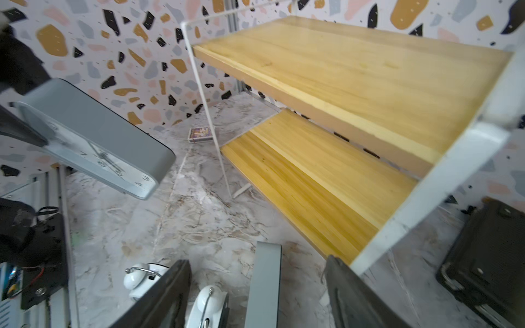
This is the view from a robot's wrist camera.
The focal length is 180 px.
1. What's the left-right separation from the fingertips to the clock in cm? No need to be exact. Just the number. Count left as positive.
+19
